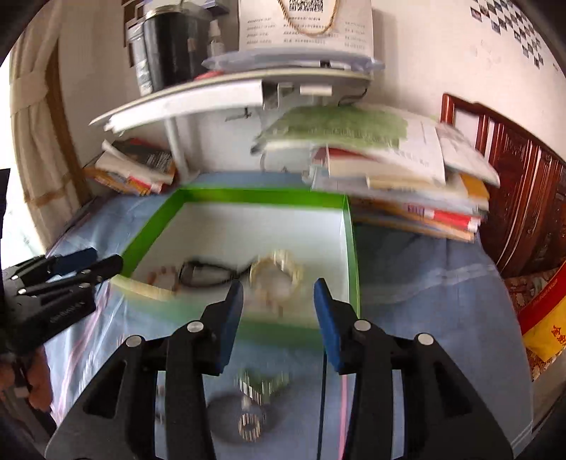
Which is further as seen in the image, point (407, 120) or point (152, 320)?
point (407, 120)

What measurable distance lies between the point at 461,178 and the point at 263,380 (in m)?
0.400

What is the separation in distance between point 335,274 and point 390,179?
149 mm

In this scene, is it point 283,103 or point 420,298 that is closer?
point 420,298

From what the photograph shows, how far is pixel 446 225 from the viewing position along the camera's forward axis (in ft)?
0.952

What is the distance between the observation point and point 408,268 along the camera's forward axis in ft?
0.855

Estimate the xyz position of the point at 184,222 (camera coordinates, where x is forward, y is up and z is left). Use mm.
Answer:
(348, 13, 163)

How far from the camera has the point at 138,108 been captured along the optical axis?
21.3 centimetres

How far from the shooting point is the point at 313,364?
19.0cm

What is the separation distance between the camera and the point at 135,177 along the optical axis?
44.4 centimetres

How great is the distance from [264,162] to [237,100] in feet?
1.169

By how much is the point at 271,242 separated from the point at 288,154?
0.297 metres

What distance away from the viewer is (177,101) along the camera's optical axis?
20.6 centimetres

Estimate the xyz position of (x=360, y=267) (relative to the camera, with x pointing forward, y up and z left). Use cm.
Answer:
(27.8, -5.1, -10.9)

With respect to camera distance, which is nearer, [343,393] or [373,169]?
[343,393]

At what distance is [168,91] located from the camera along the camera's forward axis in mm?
203

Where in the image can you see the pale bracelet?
[279, 272]

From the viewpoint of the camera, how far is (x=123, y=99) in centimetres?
45.0
